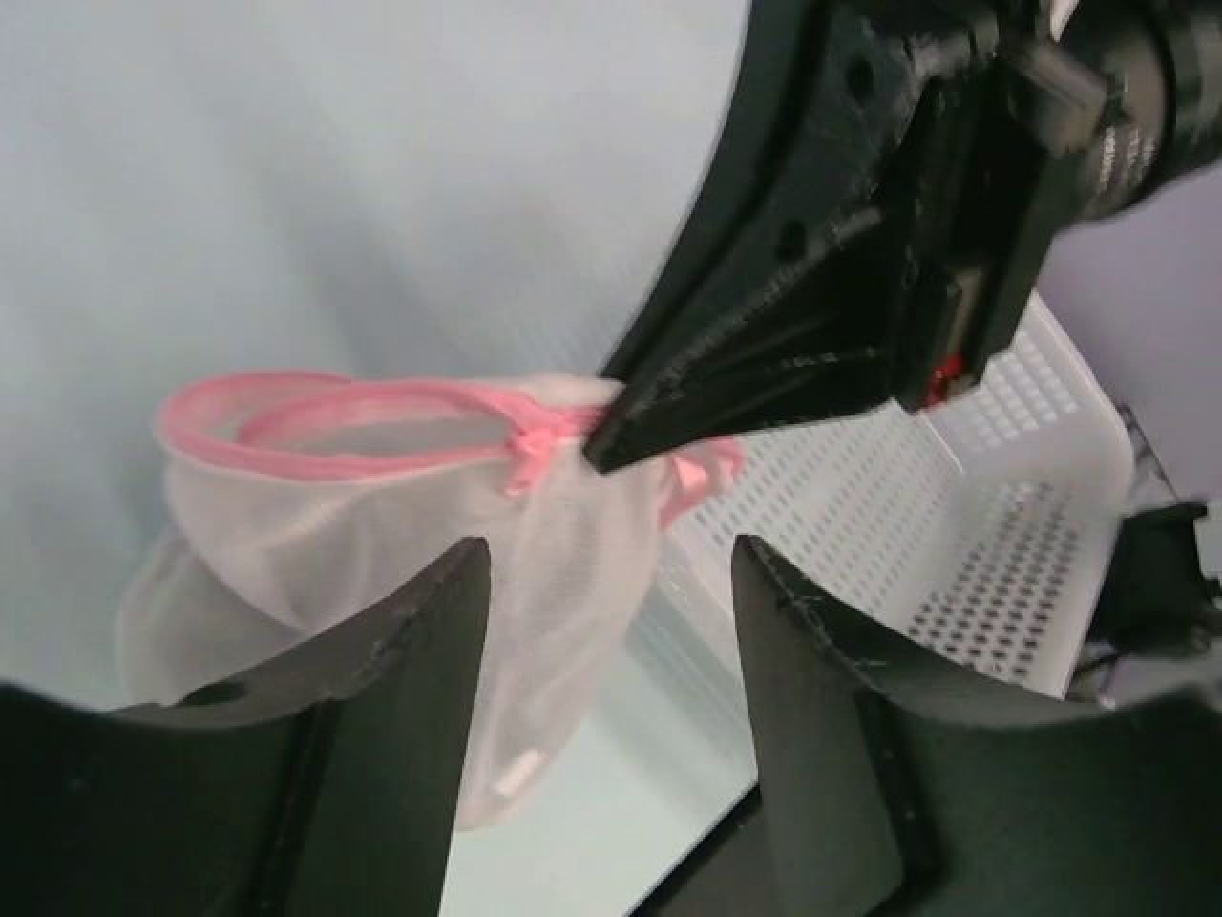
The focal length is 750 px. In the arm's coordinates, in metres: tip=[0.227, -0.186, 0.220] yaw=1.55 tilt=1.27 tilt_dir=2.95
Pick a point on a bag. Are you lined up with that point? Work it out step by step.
Bag: at (316, 488)
Going straight down, the gripper lands at: (509, 596)
Offset right in the image ≈ -0.050 m
Offset up in the image ≈ 0.021 m
Image right, in the arm's axes = (cos(yaw), sin(yaw)) = (cos(1.55), sin(1.55)) = (0.021, 1.000)
Image up, in the arm's axes = (-sin(yaw), cos(yaw)) = (-1.000, 0.021)
Move = offset right × image right + offset up × image up = -0.050 × (0.021, 1.000) + 0.021 × (-1.000, 0.021) = (-0.022, -0.050) m
Goal = tip + move = (0.227, -0.186) + (-0.022, -0.050) = (0.205, -0.236) m
Distance to move = √((-0.022)² + (-0.050)²) = 0.055 m
Lined up (within 0.02 m)? 0.055 ≥ 0.02, so no
